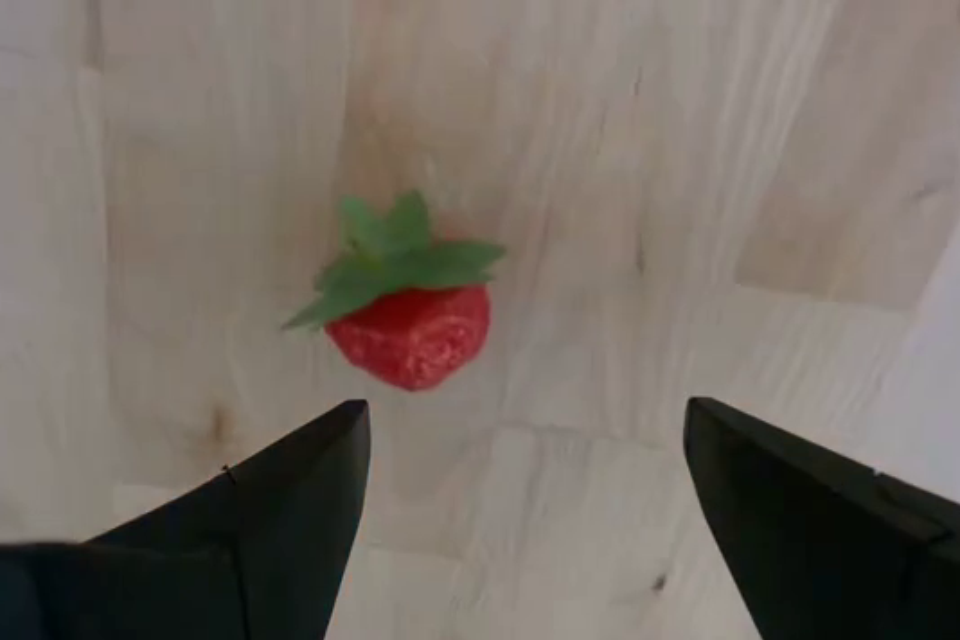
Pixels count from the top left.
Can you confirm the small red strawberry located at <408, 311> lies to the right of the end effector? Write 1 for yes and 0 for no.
0

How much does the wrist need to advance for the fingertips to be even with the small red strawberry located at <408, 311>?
1.4 cm

